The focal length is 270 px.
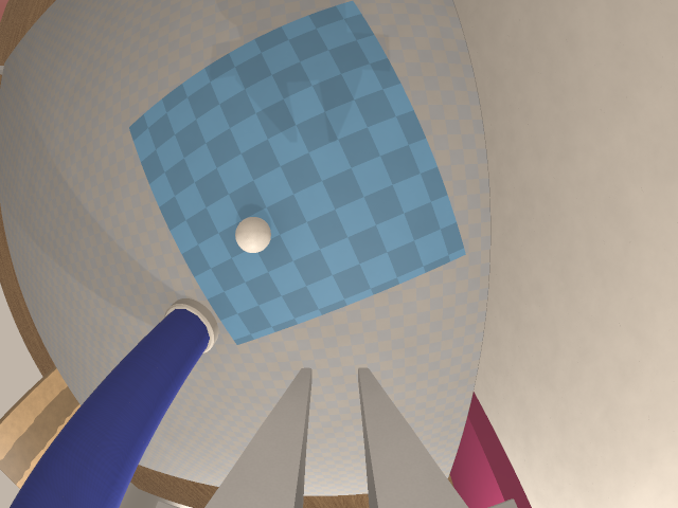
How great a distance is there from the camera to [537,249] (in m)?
0.46

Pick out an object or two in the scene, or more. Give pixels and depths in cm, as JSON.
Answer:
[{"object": "ball", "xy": [253, 234], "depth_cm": 28.5}]

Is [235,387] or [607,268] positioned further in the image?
[235,387]

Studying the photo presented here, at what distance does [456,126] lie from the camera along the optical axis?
28.7cm

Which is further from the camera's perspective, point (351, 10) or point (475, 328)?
point (475, 328)

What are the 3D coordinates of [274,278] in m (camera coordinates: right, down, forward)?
(-0.084, 0.033, 0.344)

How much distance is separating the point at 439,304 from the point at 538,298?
320 millimetres

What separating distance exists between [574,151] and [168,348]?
659 millimetres

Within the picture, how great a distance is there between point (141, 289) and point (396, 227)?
15.93 inches

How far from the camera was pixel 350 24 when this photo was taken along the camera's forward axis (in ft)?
0.81

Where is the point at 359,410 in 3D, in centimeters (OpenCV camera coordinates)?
(3.6, 27.5, 41.8)

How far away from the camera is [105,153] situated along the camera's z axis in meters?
0.29

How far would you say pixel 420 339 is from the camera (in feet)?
1.22

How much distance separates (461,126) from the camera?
286 millimetres

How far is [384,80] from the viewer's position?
27.1 centimetres

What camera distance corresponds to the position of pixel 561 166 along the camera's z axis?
34.5cm

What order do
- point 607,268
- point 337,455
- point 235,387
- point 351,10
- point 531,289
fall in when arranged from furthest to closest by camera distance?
1. point 531,289
2. point 337,455
3. point 235,387
4. point 607,268
5. point 351,10

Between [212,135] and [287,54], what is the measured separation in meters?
0.14
